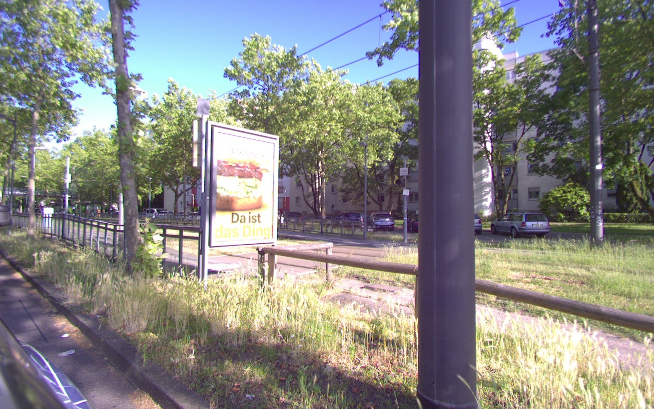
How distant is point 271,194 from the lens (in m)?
6.21

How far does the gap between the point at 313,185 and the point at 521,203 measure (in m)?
27.1

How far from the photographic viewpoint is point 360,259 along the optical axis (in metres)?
9.78

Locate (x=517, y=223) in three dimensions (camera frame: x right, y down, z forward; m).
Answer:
(11.31, 1.12, 19.67)

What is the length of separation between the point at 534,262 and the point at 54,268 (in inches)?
448

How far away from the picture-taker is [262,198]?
19.7ft

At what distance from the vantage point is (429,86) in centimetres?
207

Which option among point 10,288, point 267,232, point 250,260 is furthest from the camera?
point 250,260

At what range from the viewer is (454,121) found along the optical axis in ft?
6.39

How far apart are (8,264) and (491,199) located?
39.2 meters

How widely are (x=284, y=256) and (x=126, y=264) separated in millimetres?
4276

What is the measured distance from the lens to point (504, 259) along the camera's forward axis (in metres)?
9.81

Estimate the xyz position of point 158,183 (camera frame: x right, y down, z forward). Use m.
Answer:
(-26.51, -3.14, 55.12)

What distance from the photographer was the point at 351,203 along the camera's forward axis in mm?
52170

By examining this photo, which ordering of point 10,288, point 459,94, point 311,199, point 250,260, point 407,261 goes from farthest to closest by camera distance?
1. point 311,199
2. point 250,260
3. point 407,261
4. point 10,288
5. point 459,94

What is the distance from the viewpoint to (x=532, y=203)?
37.8 m

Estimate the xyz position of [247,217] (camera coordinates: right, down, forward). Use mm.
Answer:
(-1276, 239, 5794)

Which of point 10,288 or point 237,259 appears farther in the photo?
point 237,259

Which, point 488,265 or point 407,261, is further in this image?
point 407,261

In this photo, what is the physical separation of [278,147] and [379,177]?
4150 cm

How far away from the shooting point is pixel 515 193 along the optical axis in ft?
128

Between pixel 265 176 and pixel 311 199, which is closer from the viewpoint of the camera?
pixel 265 176

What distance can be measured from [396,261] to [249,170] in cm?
477
